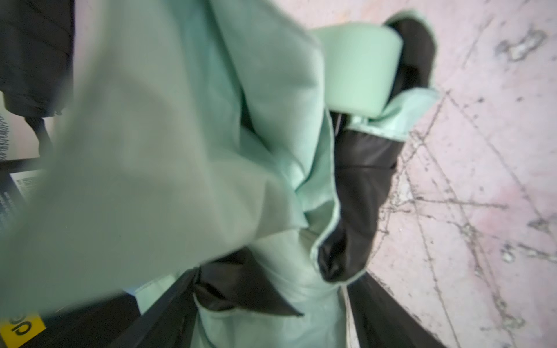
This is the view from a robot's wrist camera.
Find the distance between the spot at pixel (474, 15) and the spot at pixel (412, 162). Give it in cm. 6 cm.
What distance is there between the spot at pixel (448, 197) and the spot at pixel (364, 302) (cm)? 6 cm.
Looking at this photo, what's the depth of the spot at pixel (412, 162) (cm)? 9 cm.
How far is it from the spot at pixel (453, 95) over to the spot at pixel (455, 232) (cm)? 6 cm.
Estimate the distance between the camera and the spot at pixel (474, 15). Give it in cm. 7 cm.
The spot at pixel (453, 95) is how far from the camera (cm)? 8 cm.
